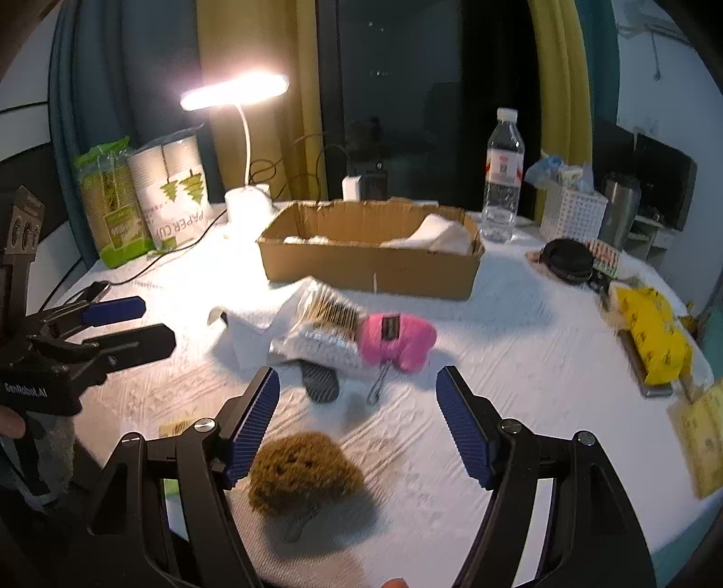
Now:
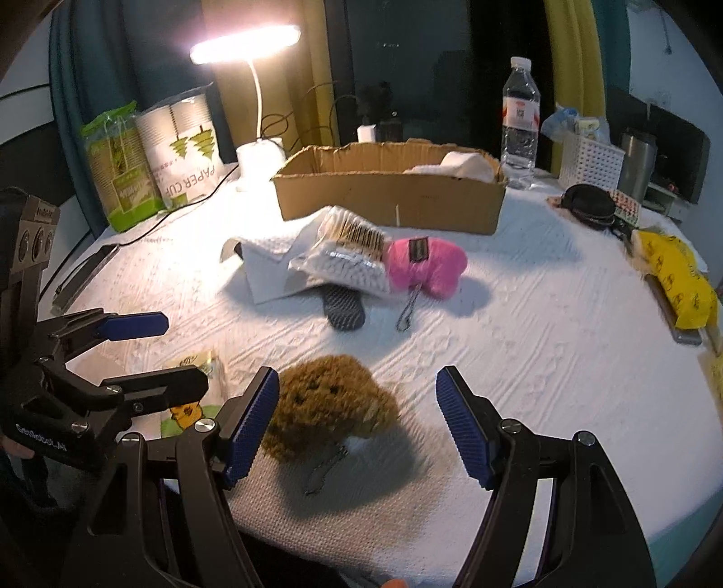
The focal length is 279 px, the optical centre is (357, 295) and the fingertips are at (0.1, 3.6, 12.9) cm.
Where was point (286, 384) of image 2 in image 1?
[269, 457]
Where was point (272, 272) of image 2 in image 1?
[255, 344]
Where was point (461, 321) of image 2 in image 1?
[426, 395]
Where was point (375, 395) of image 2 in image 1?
[343, 468]
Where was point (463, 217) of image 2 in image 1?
[438, 286]
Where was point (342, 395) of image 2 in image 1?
[315, 469]
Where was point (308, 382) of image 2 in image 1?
[287, 456]
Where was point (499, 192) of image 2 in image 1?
[475, 262]
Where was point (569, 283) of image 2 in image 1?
[538, 350]
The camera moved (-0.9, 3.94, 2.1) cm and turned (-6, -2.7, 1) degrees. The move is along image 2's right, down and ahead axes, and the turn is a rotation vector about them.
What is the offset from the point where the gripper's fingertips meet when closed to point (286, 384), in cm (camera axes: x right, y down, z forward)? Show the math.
Same point in image 1: (269, 457)
Lens distortion: too large to triangulate
Estimated depth ≈ 14.1 cm
Right of the camera ≈ -3.8 cm
Down from the camera ≈ 4.8 cm
Offset = (right, down, depth) - fingertips = (-3.8, 4.8, 14.1) - (0.1, 3.6, 12.9) = (-3.9, 1.2, 1.2) cm
Would the fingertips close on that exact spot? maybe
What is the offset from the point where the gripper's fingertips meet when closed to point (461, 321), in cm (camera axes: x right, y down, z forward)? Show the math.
Same point in image 1: (426, 395)
Lens distortion: too large to triangulate
Estimated depth ≈ 20.1 cm
Right of the camera ≈ 7.9 cm
Down from the camera ≈ 2.0 cm
Offset = (right, down, depth) - fingertips = (7.9, 2.0, 20.1) - (0.1, 3.6, 12.9) = (7.8, -1.6, 7.2) cm
Would the fingertips close on that exact spot? no
